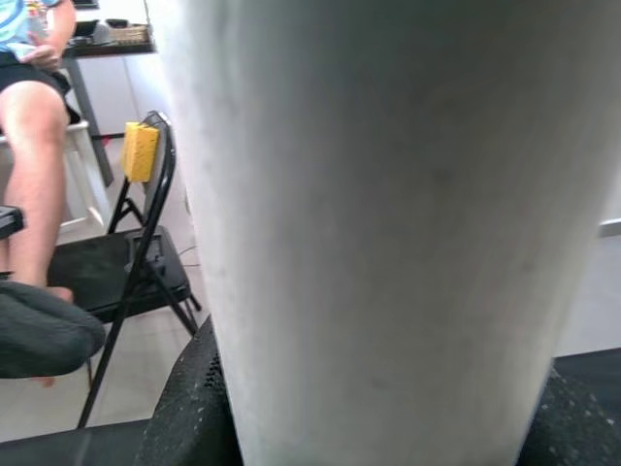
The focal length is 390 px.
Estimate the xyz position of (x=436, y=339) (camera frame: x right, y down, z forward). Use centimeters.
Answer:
(1.8, 1.6, 5.7)

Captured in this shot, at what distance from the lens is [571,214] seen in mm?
57

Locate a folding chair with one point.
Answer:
(127, 252)

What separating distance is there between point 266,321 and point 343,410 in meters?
0.02

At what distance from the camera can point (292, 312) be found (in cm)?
5.9

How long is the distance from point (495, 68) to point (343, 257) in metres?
0.03

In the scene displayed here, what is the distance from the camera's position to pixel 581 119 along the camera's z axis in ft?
0.18

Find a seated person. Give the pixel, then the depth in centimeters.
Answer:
[39, 127], 89.3 centimeters

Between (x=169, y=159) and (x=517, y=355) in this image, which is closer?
(x=517, y=355)

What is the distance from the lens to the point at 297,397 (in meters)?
0.06

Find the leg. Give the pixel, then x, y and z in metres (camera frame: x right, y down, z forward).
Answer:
(388, 223), at (0.010, -0.001, 0.054)

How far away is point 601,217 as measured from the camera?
0.07 m

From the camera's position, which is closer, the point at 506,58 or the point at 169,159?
the point at 506,58

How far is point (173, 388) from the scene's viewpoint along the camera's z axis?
0.07 m

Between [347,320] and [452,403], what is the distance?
0.072ft

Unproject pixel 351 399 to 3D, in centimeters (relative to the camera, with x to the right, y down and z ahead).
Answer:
(0.6, 2.6, 6.1)

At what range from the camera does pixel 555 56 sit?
53 mm

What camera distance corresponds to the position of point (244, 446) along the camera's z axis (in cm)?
6.7

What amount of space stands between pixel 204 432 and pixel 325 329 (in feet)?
0.09
